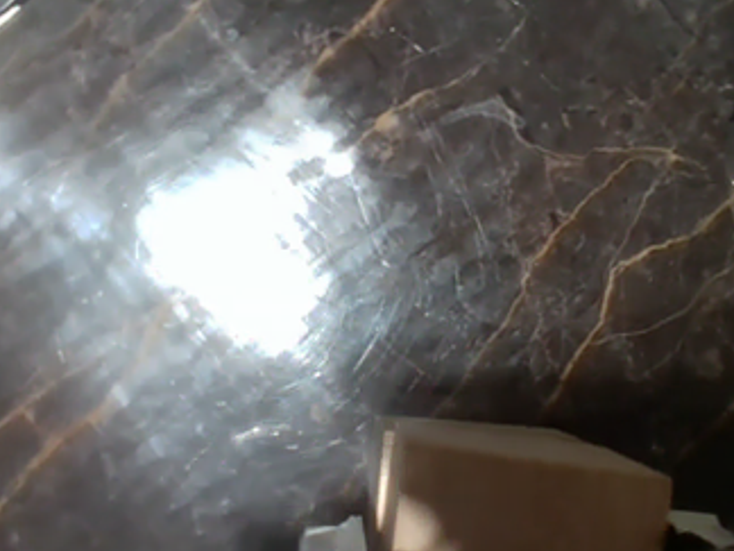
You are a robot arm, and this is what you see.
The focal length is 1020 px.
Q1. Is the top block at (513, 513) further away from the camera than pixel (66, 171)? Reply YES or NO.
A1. NO

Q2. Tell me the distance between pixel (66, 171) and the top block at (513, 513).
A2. 16.3 centimeters

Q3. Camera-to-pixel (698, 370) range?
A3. 28.7 centimeters

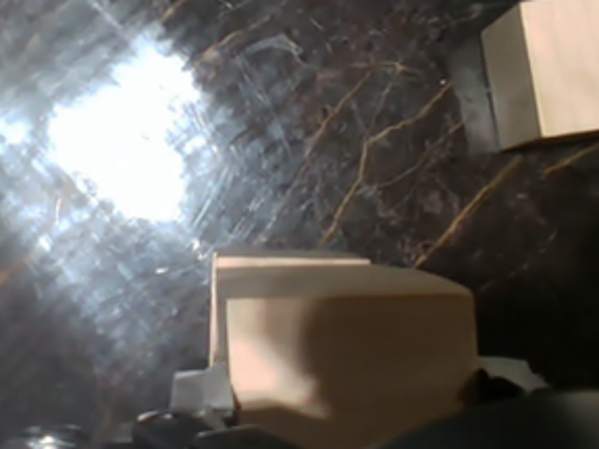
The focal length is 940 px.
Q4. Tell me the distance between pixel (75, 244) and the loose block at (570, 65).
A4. 20.3 centimeters

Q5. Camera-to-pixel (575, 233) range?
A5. 40.4 centimeters

